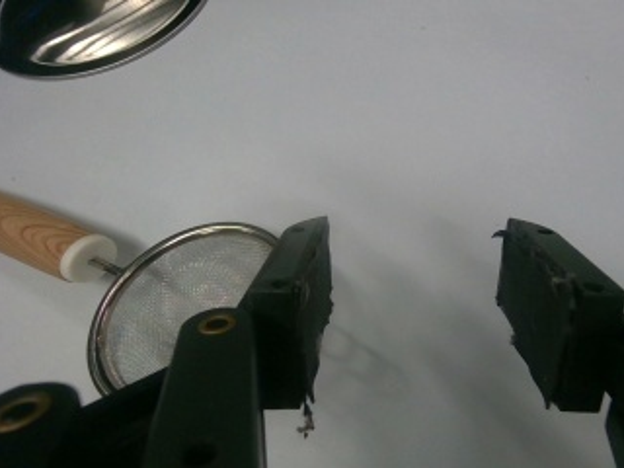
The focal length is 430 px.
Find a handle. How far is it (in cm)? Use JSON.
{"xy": [4, 223], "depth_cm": 16.2}
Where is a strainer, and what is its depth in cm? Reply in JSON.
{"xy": [190, 277], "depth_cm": 16.8}
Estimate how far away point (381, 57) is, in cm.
22.4
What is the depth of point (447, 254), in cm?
16.9
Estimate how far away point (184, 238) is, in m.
0.166
